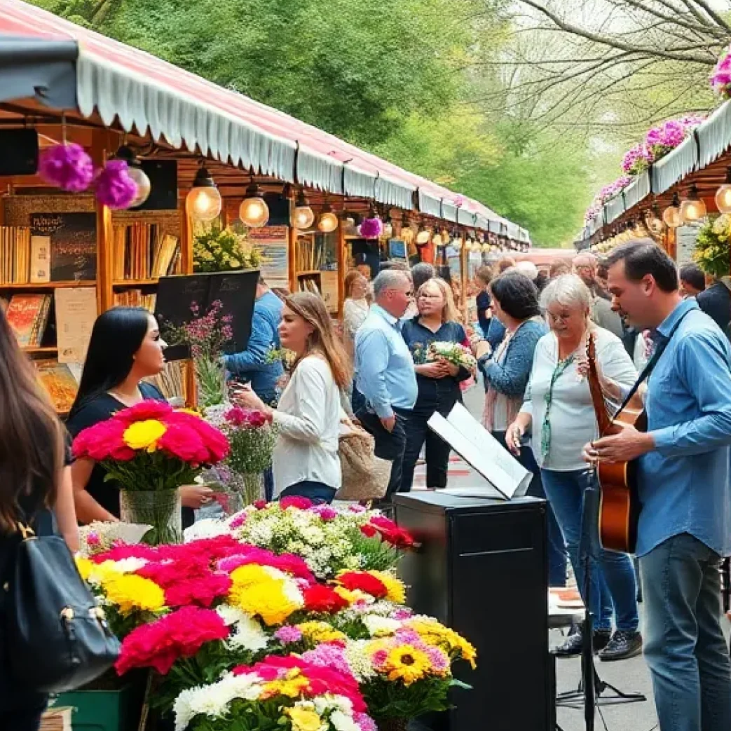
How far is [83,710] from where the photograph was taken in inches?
230

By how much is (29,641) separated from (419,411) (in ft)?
31.7

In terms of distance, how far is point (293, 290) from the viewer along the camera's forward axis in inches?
583

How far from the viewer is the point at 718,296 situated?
47.2 feet

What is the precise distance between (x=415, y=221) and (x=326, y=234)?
555 centimetres

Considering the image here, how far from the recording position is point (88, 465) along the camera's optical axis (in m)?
6.69

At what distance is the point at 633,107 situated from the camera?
81.0ft

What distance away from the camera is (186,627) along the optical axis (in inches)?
225

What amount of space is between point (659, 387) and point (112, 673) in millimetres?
2279

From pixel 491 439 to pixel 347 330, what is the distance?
906 cm

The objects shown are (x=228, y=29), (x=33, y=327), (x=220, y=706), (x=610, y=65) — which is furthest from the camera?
(x=228, y=29)

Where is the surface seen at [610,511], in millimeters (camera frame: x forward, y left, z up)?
(6502, -932, -558)

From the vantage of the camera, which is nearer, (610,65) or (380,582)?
(380,582)

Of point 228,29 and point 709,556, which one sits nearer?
point 709,556

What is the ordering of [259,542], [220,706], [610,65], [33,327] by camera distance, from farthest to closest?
[610,65] → [33,327] → [259,542] → [220,706]

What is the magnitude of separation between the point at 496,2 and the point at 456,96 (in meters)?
9.55

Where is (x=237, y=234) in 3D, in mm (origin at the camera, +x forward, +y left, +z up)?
(13332, 1000, 1022)

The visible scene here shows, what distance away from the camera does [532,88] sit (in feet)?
68.4

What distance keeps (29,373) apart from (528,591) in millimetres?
3064

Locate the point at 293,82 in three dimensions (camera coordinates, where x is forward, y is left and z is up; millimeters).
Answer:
(27710, 1170, 4592)

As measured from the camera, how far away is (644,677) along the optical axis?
885 cm

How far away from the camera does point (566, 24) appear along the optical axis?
63.0 feet

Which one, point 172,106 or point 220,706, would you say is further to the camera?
point 172,106
